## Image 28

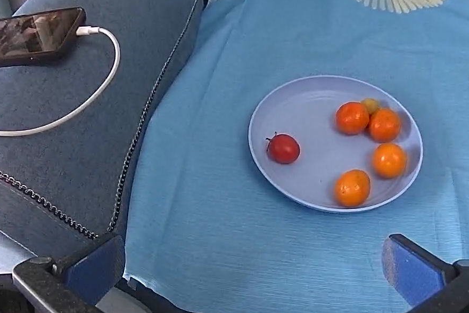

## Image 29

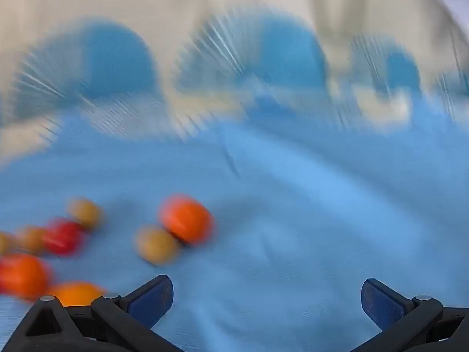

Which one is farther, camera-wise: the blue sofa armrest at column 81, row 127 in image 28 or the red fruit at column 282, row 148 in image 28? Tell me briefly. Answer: The red fruit, by depth.
